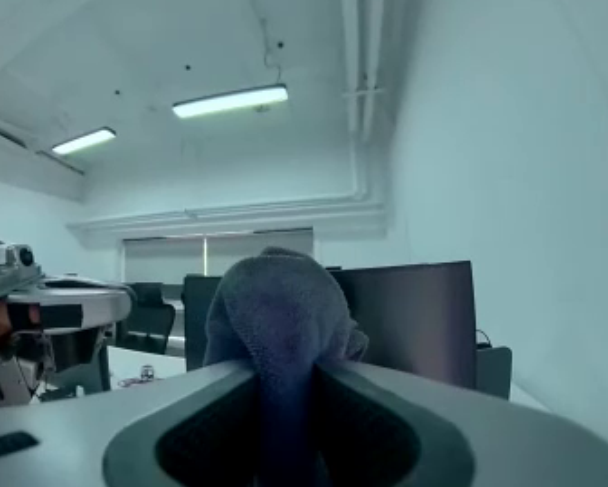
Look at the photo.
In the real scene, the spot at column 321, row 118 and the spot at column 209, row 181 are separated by 175 centimetres, point to point.
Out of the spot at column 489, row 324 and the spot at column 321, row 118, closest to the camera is the spot at column 489, row 324.
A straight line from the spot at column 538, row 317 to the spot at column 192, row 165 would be 399 centimetres long.
